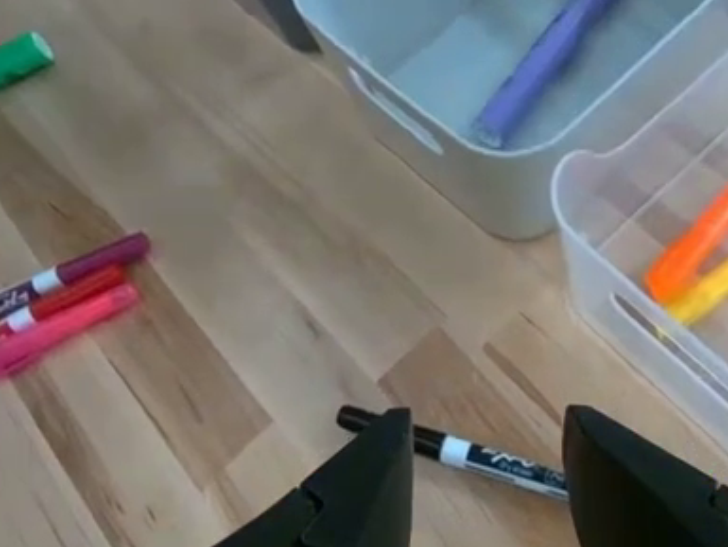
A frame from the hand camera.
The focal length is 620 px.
Does the orange marker seen at (x=713, y=224) appear somewhere other than left of the photo's centre? Answer in JSON. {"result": "yes"}
Shifting the gripper to the camera's left: is that moving closer to the orange marker seen at (x=713, y=224)? Answer in JSON. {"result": "no"}
